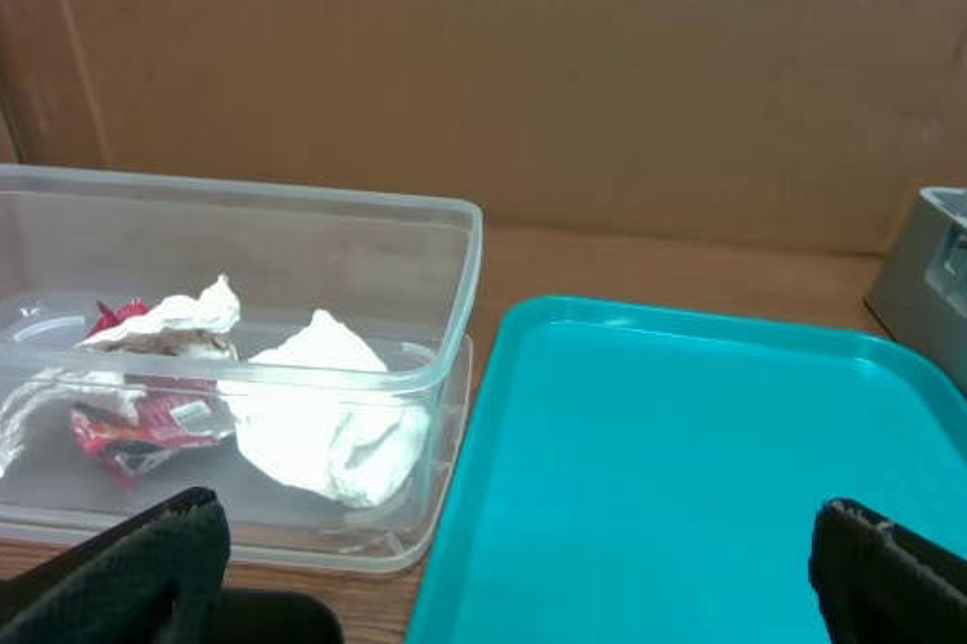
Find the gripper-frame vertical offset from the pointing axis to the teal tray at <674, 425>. down by 15.5 centimeters
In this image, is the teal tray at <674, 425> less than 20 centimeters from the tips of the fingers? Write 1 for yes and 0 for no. 0
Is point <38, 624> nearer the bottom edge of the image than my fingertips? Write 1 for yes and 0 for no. 1
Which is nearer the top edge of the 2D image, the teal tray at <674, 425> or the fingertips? the teal tray at <674, 425>
